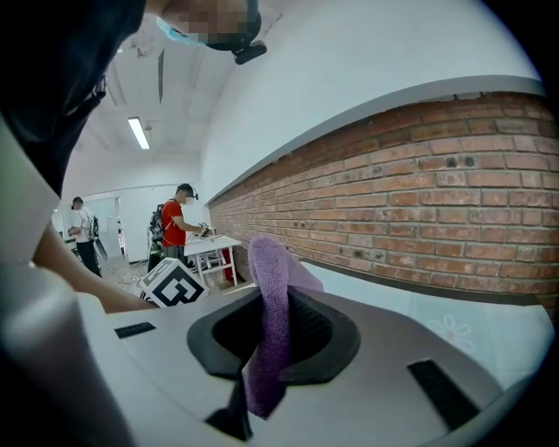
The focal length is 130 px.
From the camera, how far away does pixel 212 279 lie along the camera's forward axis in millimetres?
1949

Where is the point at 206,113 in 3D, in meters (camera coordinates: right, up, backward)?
(-1.448, 2.177, -2.077)

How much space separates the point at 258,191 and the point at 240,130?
0.598 metres

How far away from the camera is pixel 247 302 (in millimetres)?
77

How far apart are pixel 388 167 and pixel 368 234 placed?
0.954ft

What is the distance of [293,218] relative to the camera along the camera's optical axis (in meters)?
0.869

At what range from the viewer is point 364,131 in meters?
0.444

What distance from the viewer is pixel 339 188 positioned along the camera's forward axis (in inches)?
23.24

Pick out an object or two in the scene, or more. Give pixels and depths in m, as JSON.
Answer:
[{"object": "cloth", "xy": [269, 297], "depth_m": 0.086}]

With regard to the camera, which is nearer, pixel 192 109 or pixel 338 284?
pixel 338 284

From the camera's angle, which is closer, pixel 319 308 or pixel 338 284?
pixel 319 308

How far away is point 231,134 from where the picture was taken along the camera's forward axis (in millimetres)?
1217

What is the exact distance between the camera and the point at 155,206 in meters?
2.839

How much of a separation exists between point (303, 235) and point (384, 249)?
0.461 meters

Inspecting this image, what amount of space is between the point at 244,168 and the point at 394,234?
1.096 metres

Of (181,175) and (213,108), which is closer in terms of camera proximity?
(213,108)

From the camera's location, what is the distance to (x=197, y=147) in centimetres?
320.6

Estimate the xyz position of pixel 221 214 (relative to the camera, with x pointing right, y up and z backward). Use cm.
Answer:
(-106.0, 9.7, -239.8)
